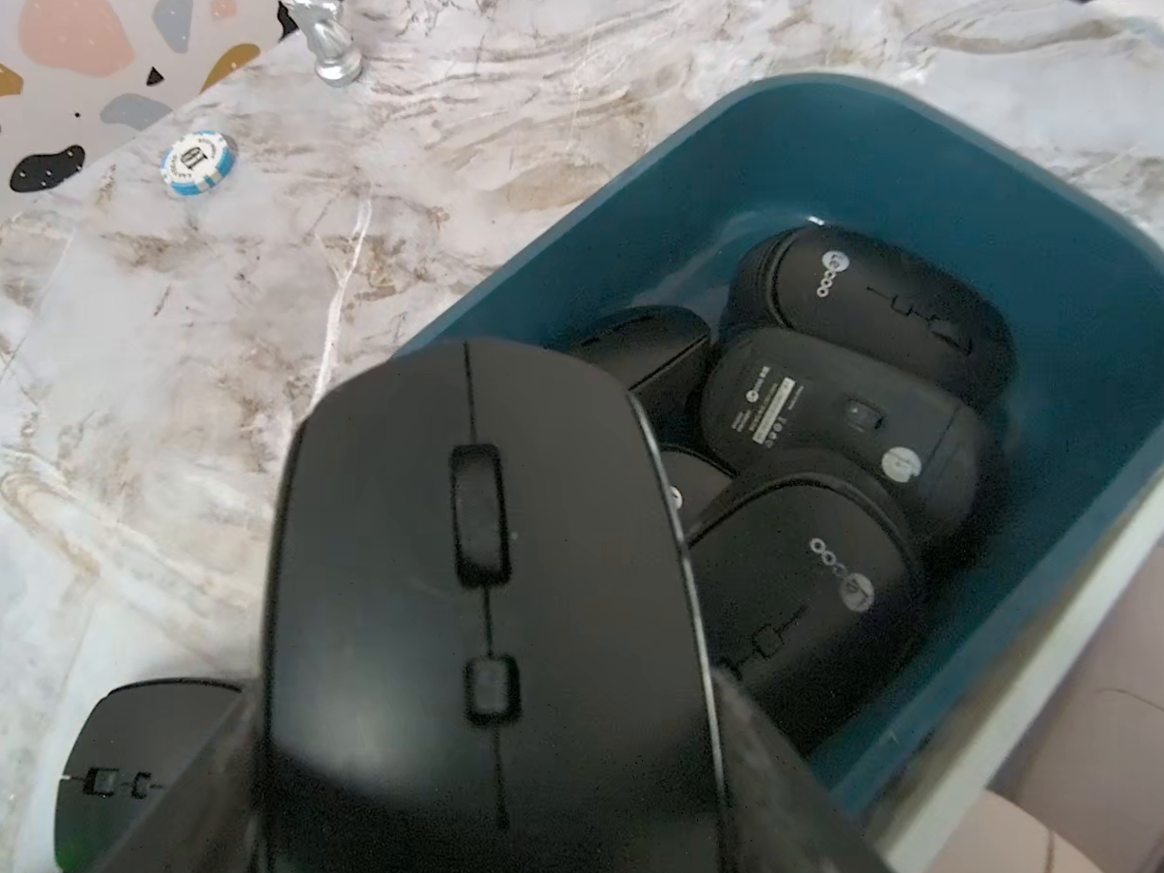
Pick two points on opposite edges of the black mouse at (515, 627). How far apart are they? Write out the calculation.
Actual size ≈ 5.5 cm
Opposite edges: (262, 627), (703, 627)
Apparent size = 703 − 262 = 441 px
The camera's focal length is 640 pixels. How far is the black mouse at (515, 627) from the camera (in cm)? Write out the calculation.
Depth = focal length × actual size ÷ apparent size = 640 × 5.5 ÷ 441 = 8.0 cm
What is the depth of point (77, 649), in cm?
25.3
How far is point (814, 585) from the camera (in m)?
0.17
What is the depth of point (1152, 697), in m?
0.17
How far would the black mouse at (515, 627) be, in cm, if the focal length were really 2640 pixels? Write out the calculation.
Depth = focal length × actual size ÷ apparent size = 2640 × 5.5 ÷ 441 = 32.9 cm
